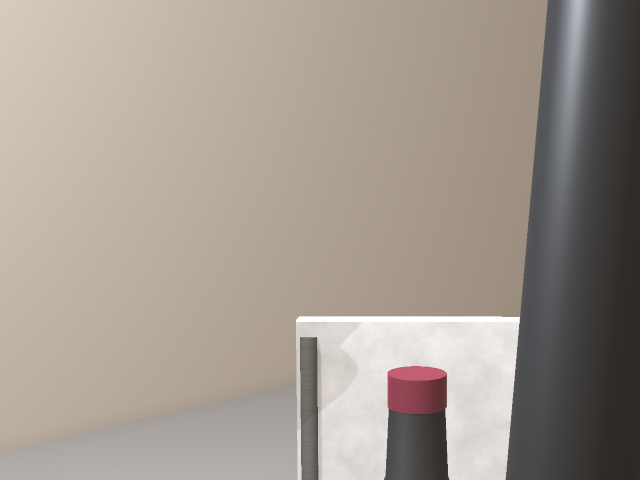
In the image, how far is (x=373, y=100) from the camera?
5098mm

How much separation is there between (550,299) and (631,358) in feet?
0.112

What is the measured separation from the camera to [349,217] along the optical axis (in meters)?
5.072

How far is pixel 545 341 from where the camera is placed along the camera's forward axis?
441mm

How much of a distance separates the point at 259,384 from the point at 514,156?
5.621 feet

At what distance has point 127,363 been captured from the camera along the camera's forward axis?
14.488ft

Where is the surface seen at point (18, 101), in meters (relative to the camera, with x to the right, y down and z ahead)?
(-0.966, -0.444, 4.032)

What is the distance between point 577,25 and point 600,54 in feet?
0.042

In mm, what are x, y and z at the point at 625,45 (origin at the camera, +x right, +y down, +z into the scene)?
(101, -64, 414)

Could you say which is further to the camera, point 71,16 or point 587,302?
point 71,16

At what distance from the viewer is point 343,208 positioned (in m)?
5.045

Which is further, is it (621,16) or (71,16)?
(71,16)

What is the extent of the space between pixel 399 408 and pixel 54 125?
3.649 meters

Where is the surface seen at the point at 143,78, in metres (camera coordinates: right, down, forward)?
(-0.609, -0.558, 4.343)

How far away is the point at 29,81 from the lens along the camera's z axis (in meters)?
4.051

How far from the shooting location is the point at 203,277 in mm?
4604

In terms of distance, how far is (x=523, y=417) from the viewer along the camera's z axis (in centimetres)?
45.2

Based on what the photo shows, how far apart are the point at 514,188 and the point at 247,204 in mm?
1568

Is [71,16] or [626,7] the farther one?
[71,16]

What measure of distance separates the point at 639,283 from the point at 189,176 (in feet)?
13.562

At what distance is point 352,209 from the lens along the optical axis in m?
5.079
